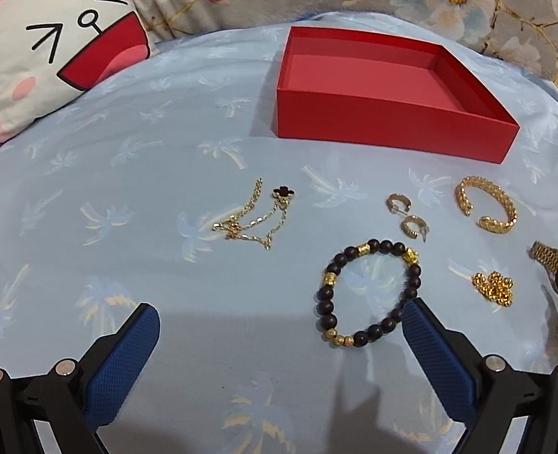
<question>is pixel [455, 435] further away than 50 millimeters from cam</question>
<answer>yes</answer>
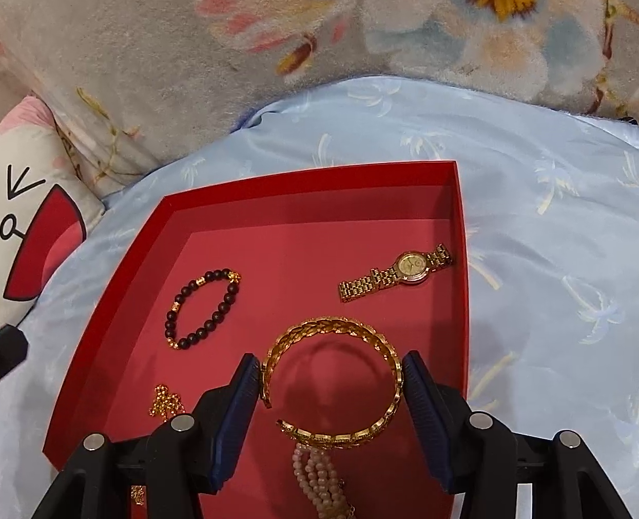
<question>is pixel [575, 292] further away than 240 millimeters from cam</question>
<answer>no</answer>
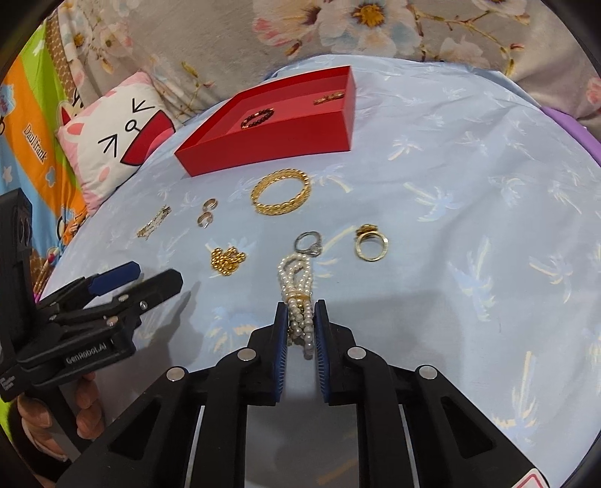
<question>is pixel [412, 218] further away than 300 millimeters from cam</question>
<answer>no</answer>
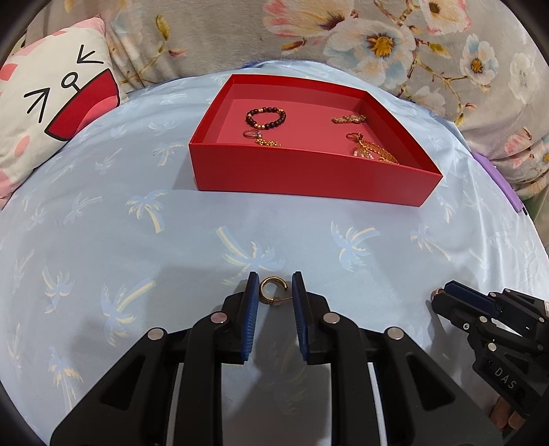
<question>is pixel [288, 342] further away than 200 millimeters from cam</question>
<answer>no</answer>
